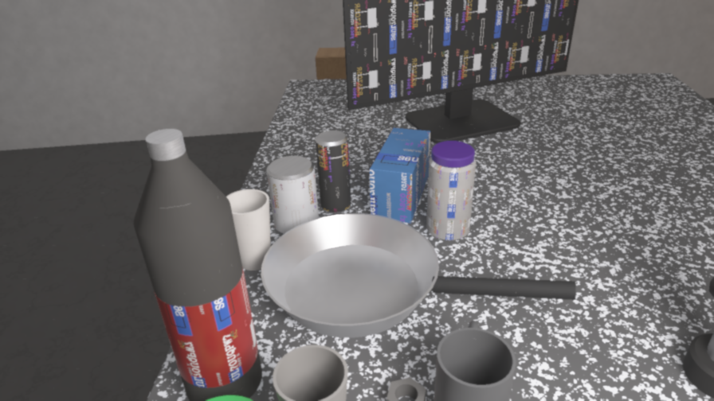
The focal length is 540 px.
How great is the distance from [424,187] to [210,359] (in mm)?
541

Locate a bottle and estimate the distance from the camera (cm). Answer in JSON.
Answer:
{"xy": [197, 274], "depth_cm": 48.7}

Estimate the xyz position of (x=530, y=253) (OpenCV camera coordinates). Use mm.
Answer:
(259, 79, 802)

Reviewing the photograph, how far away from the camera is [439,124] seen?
1.183m

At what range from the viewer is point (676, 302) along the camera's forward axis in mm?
704

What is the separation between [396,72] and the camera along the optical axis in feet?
3.571

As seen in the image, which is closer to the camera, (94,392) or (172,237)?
(172,237)

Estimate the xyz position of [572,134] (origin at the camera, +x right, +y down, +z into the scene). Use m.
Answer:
(0.458, -0.140, 1.139)

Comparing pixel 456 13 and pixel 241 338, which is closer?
pixel 241 338

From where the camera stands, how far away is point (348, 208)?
0.917 metres

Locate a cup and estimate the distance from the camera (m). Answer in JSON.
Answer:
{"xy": [251, 226], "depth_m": 0.741}

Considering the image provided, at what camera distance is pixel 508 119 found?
1192 mm

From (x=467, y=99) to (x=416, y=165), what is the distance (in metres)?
0.408

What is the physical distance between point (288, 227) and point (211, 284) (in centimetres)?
35.3

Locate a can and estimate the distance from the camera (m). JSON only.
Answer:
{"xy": [333, 171], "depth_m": 0.865}

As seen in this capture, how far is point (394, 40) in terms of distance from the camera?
105.4 cm

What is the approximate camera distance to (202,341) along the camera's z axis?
529 mm

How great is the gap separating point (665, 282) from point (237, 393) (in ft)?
1.916

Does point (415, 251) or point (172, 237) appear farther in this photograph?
point (415, 251)

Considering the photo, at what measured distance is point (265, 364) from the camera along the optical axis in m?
0.640
